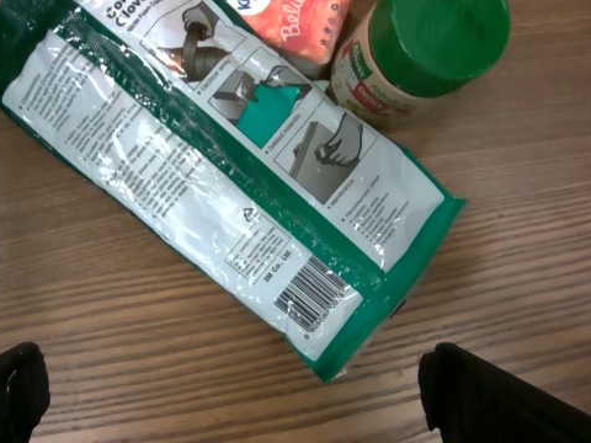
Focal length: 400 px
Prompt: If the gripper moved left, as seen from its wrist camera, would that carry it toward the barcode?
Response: no

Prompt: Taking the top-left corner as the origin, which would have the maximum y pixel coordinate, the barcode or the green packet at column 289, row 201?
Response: the barcode

